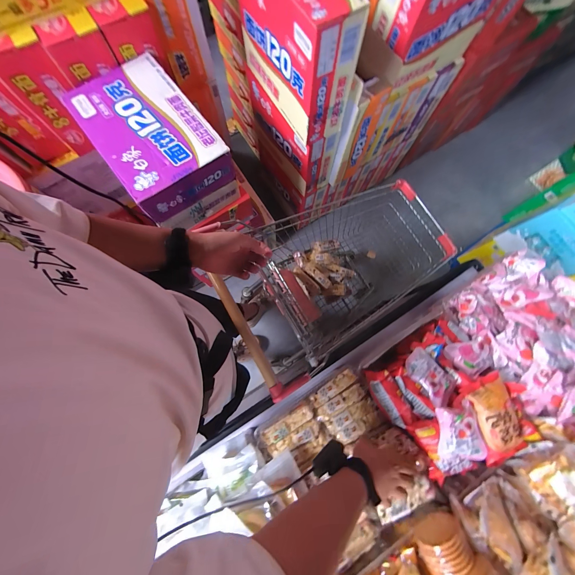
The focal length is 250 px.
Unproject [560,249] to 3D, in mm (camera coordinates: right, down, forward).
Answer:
(1195, -165, 1097)

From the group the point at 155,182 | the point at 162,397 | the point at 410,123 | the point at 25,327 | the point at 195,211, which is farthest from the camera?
the point at 410,123

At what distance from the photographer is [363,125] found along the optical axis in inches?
40.78

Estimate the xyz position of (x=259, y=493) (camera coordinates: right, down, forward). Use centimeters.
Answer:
(-5.3, 38.2, 46.6)

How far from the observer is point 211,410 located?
15.95 inches

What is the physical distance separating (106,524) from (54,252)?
22.2 centimetres

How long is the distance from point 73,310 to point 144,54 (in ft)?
3.36

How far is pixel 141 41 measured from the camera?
2.618ft

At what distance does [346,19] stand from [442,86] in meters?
1.00

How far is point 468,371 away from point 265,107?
4.234ft

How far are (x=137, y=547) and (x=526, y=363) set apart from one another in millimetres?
759

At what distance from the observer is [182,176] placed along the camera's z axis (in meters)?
0.69

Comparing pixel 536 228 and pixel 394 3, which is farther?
pixel 536 228

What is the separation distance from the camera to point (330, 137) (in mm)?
1008

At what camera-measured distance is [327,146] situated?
1064 mm

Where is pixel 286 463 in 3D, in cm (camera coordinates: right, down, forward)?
(-0.2, 37.1, 52.7)

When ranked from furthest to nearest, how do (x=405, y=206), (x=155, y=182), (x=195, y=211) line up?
1. (x=405, y=206)
2. (x=195, y=211)
3. (x=155, y=182)

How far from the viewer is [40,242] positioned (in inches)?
8.88

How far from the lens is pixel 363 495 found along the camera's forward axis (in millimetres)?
381

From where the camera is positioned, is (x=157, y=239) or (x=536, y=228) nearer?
(x=157, y=239)

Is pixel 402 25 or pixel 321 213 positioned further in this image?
pixel 321 213

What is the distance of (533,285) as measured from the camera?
0.67 metres

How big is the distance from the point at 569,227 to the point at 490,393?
1.02 metres
